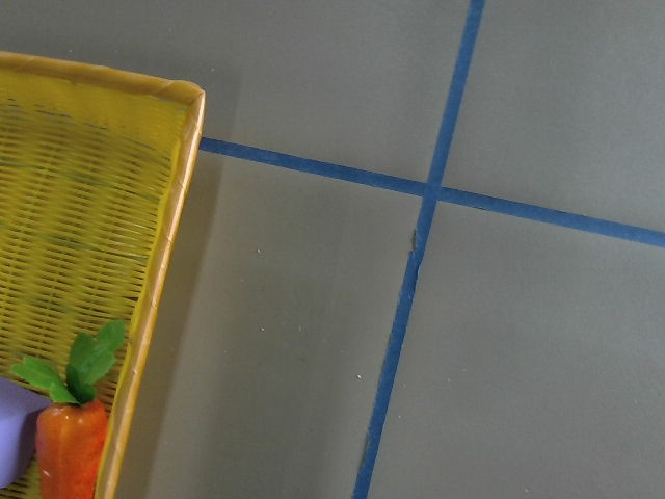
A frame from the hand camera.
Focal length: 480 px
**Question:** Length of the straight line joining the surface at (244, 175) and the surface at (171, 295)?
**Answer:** 10.5 cm

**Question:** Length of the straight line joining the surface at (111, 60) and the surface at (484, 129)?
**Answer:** 28.7 cm

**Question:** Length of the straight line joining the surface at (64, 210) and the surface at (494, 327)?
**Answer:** 32.6 cm

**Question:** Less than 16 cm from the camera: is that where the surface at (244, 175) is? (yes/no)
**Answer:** No

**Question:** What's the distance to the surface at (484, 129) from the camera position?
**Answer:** 34.1 cm

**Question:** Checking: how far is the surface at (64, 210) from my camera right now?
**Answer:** 36.0 cm

